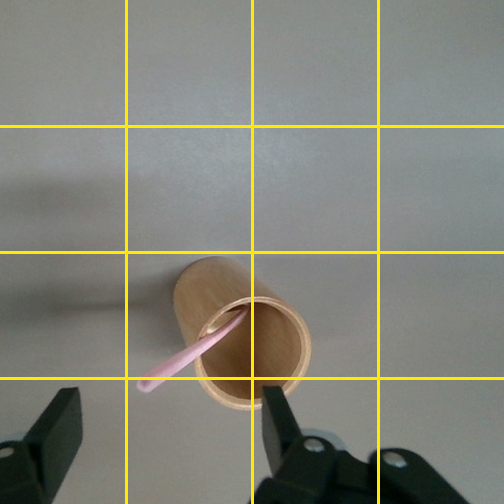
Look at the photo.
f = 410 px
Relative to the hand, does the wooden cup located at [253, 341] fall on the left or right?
right
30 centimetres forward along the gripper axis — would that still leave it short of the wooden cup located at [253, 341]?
no
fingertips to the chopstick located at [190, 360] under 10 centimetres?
yes
